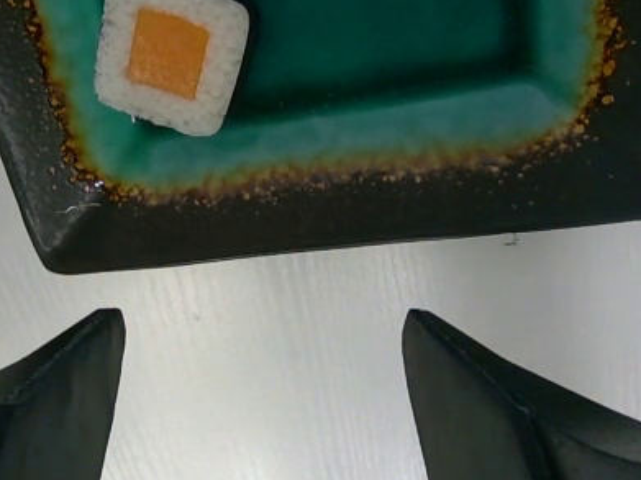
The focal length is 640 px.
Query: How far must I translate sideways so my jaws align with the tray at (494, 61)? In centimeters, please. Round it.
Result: Right 7 cm.
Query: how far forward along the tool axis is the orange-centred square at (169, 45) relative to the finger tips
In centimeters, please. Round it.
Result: Roughly 7 cm.
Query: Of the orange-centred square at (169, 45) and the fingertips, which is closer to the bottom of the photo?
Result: The fingertips.
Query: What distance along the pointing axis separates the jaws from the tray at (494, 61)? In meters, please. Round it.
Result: Roughly 0.07 m.
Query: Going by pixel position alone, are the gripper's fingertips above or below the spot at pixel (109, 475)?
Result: Above.
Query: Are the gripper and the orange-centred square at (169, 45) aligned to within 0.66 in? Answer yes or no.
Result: No.
